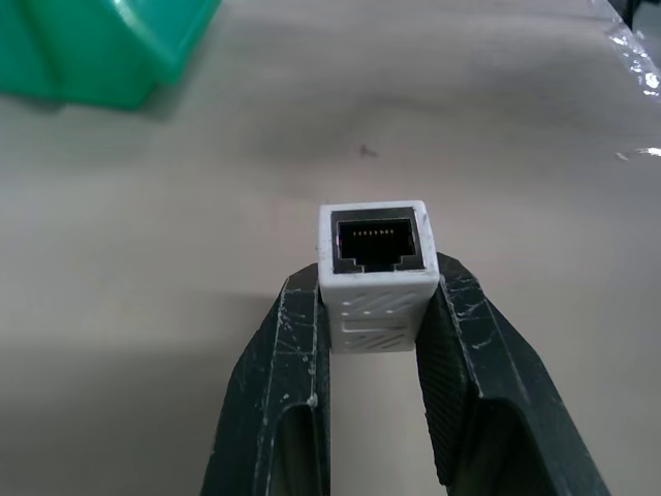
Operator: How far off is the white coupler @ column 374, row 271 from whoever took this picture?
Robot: approximately 3.0 inches
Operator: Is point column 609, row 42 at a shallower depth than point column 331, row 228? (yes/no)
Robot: no
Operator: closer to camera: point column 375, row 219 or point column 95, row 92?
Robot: point column 375, row 219
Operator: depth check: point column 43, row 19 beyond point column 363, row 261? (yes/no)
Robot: yes
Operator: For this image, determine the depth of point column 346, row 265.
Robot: approximately 3.0 inches
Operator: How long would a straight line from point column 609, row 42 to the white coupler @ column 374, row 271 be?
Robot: approximately 9.9 inches
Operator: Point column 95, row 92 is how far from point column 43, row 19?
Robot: approximately 1.2 inches
